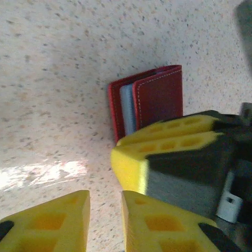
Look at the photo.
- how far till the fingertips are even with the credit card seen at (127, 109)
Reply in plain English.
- To be level with the credit card seen at (127, 109), the gripper must still advance 8.7 cm.
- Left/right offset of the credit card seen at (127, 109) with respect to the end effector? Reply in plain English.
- Compared with the fingertips, the credit card seen at (127, 109) sits off to the side by 1.7 cm right.
